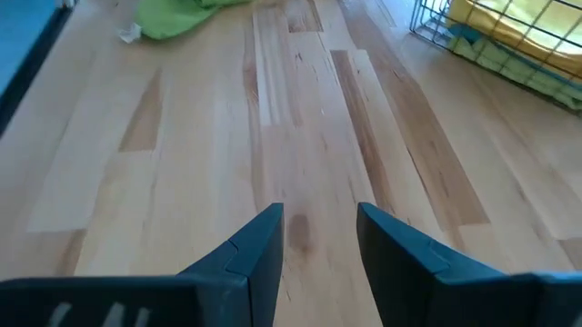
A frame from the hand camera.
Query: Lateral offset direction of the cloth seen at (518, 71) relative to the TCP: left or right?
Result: right
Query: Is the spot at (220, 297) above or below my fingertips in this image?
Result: below
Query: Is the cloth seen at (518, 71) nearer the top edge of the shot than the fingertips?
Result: yes
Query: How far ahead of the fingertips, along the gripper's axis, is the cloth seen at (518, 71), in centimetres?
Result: about 24.2 cm
